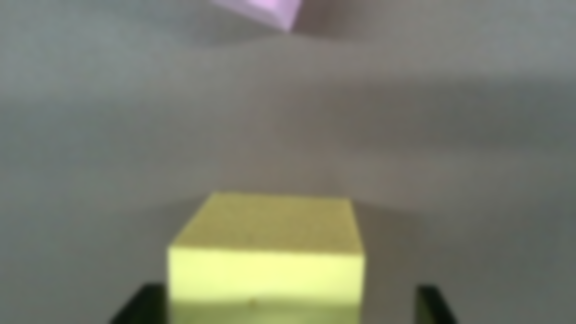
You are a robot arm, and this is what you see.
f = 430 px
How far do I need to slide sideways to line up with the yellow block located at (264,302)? That's 6 mm left.
